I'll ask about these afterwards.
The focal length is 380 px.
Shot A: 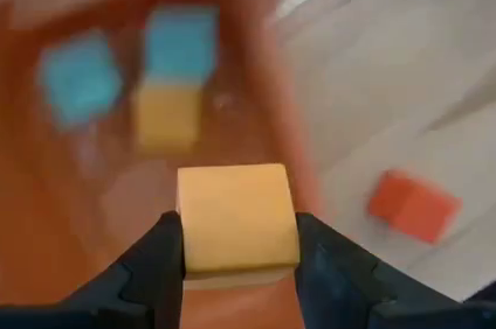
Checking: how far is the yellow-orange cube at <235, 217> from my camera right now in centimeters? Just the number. 10.2
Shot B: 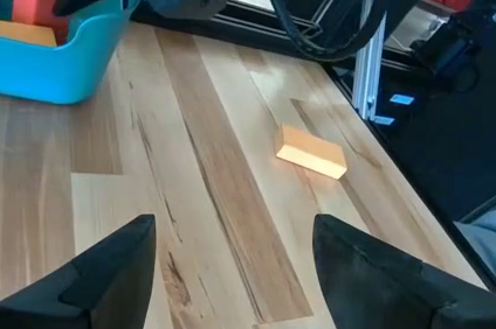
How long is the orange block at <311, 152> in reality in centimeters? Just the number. 6.4
